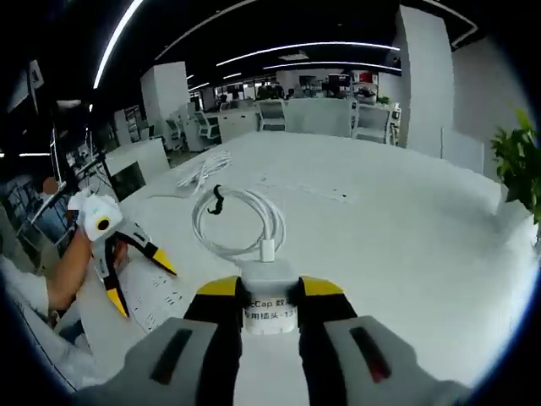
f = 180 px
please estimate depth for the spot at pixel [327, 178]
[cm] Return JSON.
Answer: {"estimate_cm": 48.1}
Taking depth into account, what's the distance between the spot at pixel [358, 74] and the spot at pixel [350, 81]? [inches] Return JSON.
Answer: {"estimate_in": 31.7}
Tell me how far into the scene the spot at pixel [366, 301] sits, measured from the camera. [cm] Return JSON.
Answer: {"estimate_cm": 19.0}
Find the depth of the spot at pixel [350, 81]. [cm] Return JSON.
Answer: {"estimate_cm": 343.8}
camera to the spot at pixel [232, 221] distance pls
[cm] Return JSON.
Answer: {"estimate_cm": 37.2}
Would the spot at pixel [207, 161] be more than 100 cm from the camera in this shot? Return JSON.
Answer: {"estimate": false}
